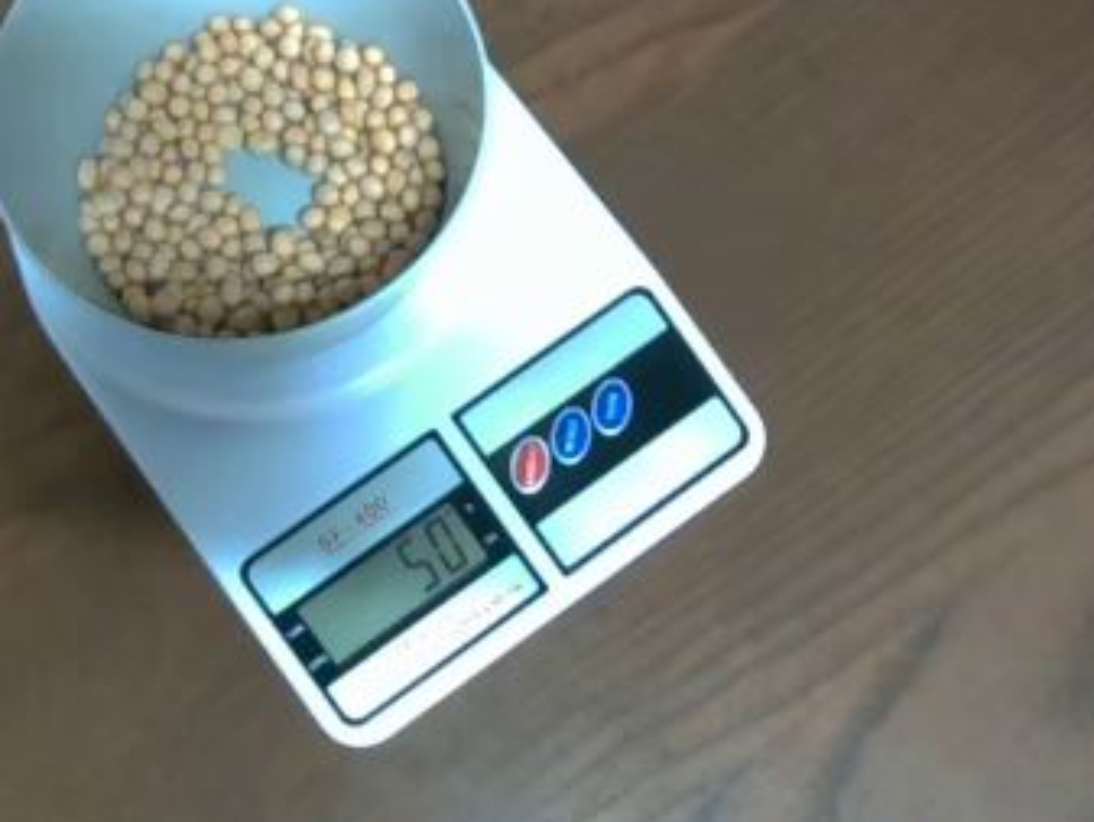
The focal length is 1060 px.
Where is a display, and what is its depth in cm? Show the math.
Position in the image: (433, 553)
Endpoints: (317, 639), (469, 529)
Apparent size = sqrt((469 - 317)^2 + (639 - 529)^2) = 188 px
Real size: about 5.2 cm
Distance from the camera = focal length * real size / apparent size = 1060 * 5.2 / 188 = 29.3 cm
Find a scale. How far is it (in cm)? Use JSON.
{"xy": [420, 466], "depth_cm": 29.5}
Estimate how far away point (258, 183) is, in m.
0.282
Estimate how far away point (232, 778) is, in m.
0.303
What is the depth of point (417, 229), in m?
0.273
